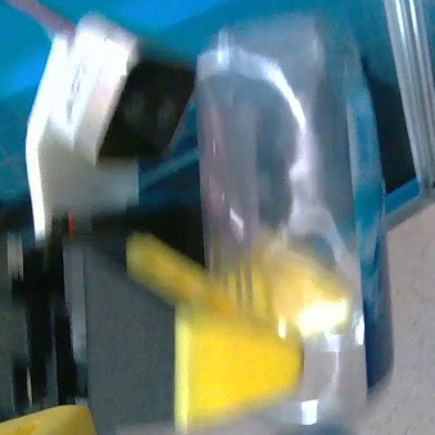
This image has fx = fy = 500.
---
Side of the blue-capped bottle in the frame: right.
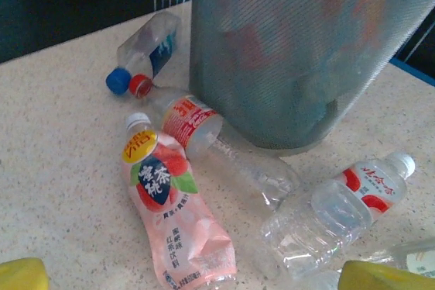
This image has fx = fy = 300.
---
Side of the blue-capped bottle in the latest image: left.
